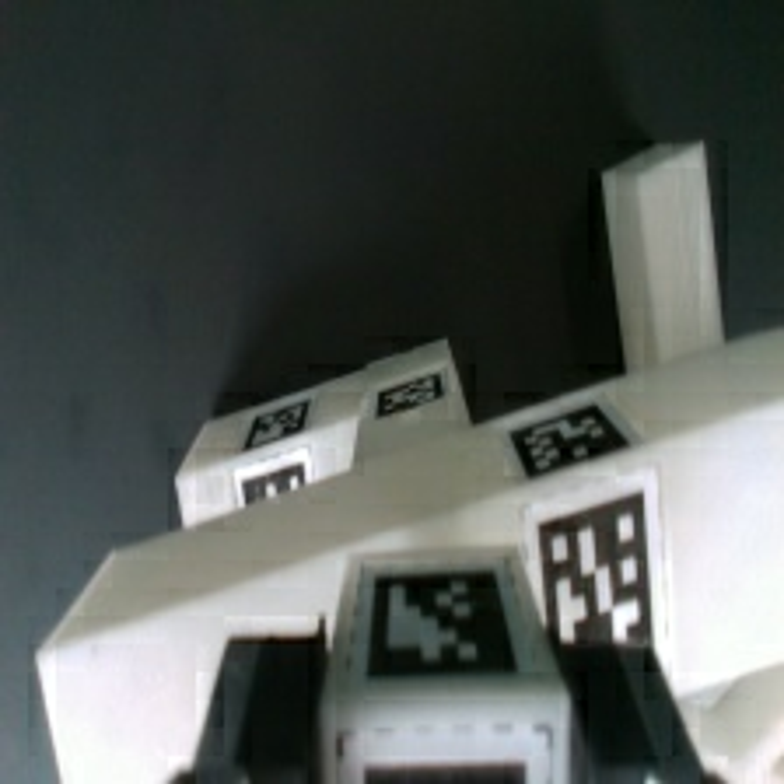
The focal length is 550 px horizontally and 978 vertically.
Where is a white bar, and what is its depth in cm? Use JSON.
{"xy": [656, 246], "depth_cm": 15.9}
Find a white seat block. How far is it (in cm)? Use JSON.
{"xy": [246, 579], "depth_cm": 10.1}
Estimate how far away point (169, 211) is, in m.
0.191
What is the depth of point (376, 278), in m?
0.192
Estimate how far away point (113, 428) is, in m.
0.199
